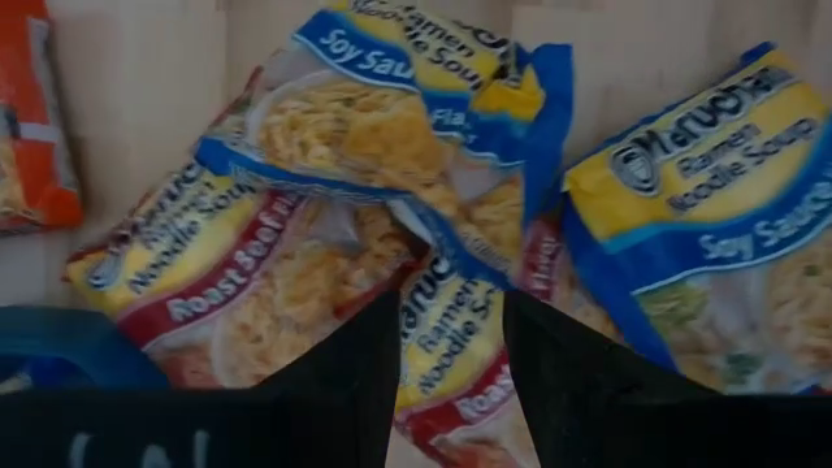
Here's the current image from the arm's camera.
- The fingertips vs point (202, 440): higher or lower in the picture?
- The fingertips are higher in the picture.
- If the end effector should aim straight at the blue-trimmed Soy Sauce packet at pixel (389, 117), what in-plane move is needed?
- Roughly 2.0 centimetres to the left and 4.5 centimetres up.
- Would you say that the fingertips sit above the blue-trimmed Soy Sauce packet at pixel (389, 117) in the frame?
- No.
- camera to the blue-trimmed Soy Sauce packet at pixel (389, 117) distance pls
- Roughly 14.0 centimetres.
